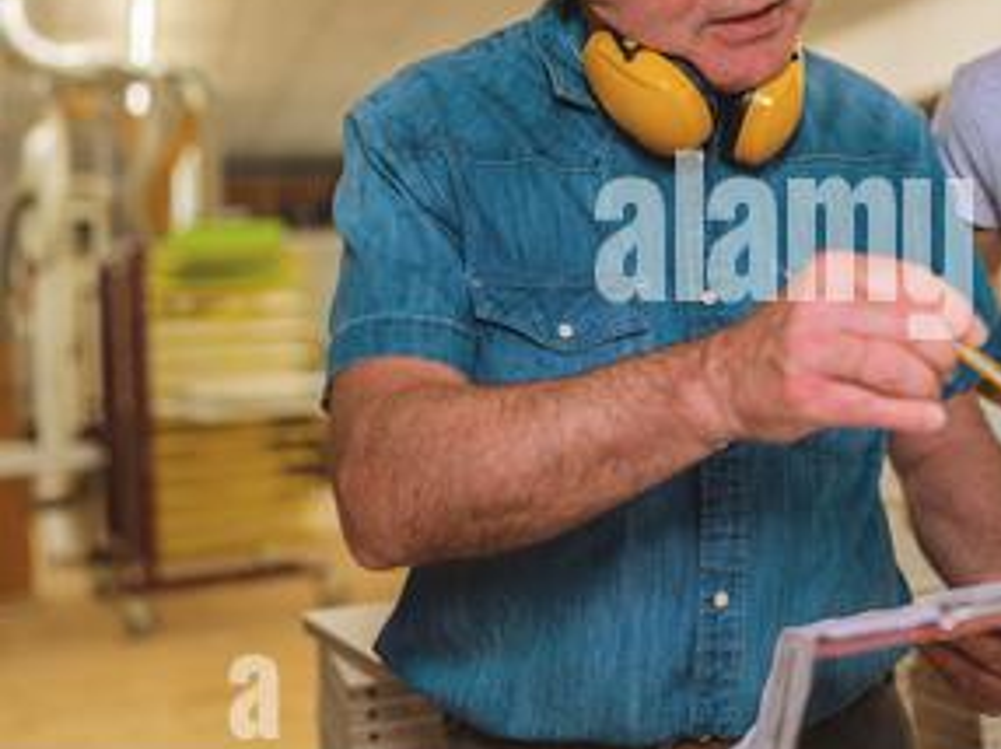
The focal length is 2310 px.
How much deeper does the blue denim shirt located at (540, 316) sit in the image than pixel (740, 407)? Roughly 0.18 metres.
Can you tell how far pixel (411, 113) is from the camera? Roughly 1.36 metres.
Please verify whether the lens is less than 0.7 metres from pixel (712, 33). No.
Compute the depth of pixel (579, 267) in camera coordinates. Roughly 1.38 metres.
What is the distance between the blue denim shirt located at (540, 316) and pixel (712, 33), measured point to point? Roughly 0.20 metres.
